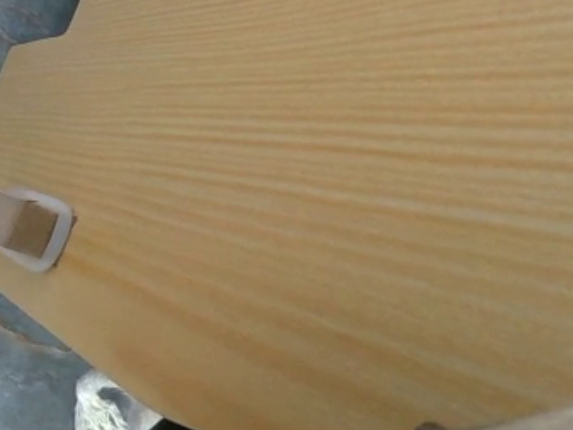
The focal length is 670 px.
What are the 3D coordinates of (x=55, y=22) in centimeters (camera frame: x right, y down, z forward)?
(-7.1, -5.9, 20.7)

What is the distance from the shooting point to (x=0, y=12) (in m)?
0.20

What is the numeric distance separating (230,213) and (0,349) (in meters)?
0.14

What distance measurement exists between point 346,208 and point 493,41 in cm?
2.6

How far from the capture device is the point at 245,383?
0.277 feet

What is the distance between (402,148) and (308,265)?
1.8 centimetres

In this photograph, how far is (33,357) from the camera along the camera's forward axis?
21.4cm

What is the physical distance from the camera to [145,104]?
129mm

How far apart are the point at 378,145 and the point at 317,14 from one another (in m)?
0.03

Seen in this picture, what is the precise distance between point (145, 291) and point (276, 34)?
46 mm

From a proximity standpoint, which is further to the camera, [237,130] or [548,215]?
[237,130]

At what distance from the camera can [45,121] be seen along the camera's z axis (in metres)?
0.16

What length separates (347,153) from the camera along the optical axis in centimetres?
8.8

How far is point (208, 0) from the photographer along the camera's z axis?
13.1 cm

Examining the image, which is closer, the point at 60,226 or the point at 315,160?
the point at 315,160

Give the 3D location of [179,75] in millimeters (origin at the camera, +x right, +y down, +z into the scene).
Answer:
(-20, -26, 125)

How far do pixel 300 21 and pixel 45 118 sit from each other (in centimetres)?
7.9

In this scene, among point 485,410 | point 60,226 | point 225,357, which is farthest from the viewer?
point 60,226

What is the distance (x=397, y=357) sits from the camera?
0.236 feet

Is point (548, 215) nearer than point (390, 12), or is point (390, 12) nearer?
point (548, 215)

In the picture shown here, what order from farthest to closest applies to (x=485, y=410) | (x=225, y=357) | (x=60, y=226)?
(x=60, y=226) > (x=225, y=357) > (x=485, y=410)

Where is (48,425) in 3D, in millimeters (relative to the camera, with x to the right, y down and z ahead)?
(-81, 72, 220)

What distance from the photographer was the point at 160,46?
0.14 metres
